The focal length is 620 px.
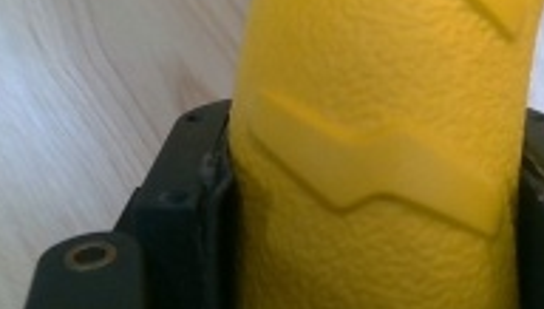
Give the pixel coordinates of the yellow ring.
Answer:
[389,114]

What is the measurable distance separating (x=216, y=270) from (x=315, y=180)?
1.7cm

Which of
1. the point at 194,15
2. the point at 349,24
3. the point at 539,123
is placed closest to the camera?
the point at 349,24

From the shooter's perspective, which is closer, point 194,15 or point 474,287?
point 474,287

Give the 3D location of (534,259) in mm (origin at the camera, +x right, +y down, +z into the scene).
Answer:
(33, 13, 76)

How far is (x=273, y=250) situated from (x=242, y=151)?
0.01 m

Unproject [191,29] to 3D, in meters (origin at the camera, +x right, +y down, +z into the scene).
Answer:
(-0.019, -0.029, 0.143)

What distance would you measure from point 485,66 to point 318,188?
2.4 centimetres

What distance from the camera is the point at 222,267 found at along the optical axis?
8.1cm

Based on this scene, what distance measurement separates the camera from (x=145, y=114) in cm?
14.6

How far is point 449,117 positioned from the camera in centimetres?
7.0

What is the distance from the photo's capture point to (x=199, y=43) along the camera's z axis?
0.470 feet

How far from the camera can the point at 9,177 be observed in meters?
0.15

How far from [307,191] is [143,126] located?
8.1cm

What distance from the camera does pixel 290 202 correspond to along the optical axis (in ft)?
0.25

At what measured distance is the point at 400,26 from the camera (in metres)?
0.07

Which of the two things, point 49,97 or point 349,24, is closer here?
point 349,24

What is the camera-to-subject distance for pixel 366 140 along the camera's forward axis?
70 millimetres
